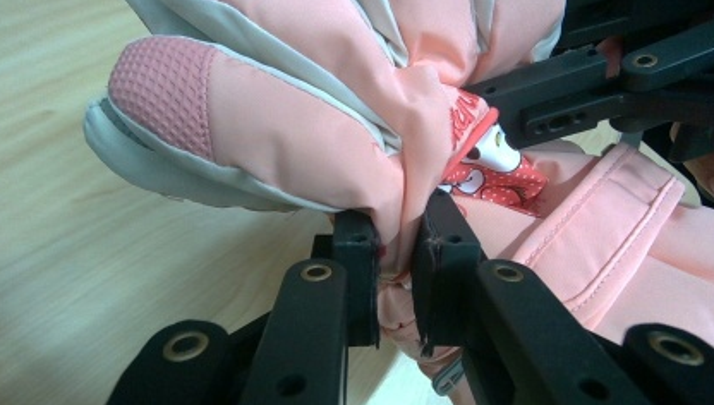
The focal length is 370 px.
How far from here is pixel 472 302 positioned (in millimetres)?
67

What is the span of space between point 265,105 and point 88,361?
176 mm

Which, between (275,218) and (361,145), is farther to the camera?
(275,218)

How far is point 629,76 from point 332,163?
0.075 metres

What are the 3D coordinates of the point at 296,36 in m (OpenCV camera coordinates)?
(-0.011, -0.031, 0.069)

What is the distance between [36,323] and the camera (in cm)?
17.3

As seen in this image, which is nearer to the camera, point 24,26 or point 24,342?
point 24,342

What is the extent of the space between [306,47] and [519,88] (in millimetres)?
52

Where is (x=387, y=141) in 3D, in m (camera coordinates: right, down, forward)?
(0.007, -0.013, 0.082)

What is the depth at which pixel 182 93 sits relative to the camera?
0.067 metres

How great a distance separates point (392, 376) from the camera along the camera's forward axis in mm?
210

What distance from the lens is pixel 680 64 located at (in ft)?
0.275

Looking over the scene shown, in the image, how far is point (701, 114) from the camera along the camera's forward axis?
8.8cm

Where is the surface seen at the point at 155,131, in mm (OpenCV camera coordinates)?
(-37, -13, 68)

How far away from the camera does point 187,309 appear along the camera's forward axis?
7.65 inches

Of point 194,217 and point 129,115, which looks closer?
point 129,115

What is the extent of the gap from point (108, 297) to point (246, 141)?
167 mm

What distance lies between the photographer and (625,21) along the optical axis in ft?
0.383

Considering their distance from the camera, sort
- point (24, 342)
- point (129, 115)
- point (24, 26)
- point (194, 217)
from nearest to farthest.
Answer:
point (129, 115), point (24, 342), point (194, 217), point (24, 26)

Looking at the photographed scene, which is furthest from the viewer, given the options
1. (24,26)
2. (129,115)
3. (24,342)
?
(24,26)

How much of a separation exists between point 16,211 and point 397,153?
0.216m

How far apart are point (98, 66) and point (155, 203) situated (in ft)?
0.351

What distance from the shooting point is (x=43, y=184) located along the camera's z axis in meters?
0.200
